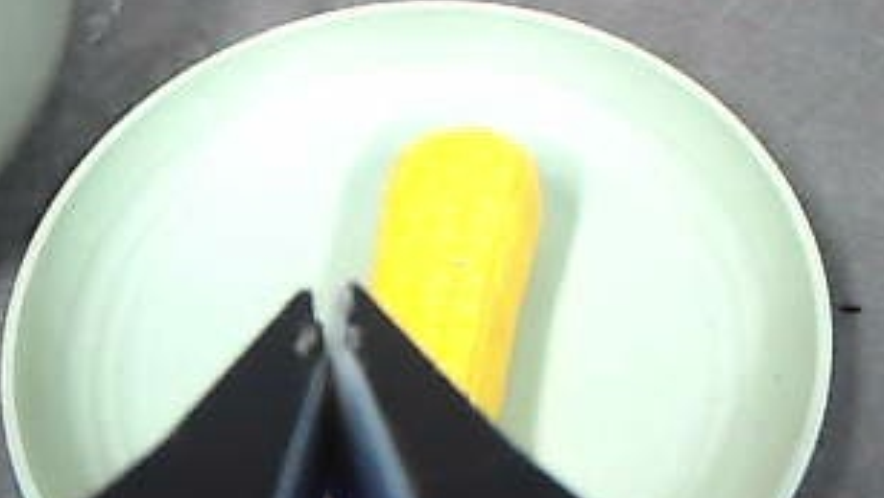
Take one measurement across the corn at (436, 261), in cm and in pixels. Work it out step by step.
Real span ≈ 3.7 cm
Edge pixels: (375, 248), (525, 280)
Apparent span = √((525 − 375)² + (280 − 248)²) = 153 px
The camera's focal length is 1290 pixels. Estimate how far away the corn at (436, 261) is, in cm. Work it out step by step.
Distance = focal length × real span / apparent span = 1290 × 3.7 / 153 = 31.2 cm
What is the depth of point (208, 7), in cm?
43.8
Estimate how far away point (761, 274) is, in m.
0.32
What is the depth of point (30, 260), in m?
0.34
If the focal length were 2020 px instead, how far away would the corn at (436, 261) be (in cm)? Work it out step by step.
Distance = focal length × real span / apparent span = 2020 × 3.7 / 153 = 48.8 cm
